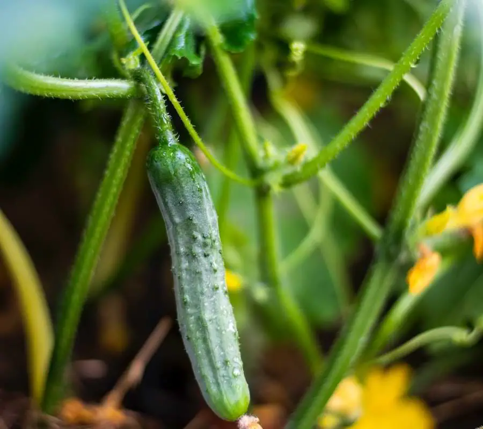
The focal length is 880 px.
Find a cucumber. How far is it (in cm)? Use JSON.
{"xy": [196, 265], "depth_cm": 29.5}
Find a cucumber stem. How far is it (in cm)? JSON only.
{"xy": [156, 107], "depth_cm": 29.8}
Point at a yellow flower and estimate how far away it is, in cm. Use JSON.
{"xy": [423, 270], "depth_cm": 34.8}
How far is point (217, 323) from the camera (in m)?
0.29
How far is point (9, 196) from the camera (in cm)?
49.9
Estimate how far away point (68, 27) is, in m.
0.33
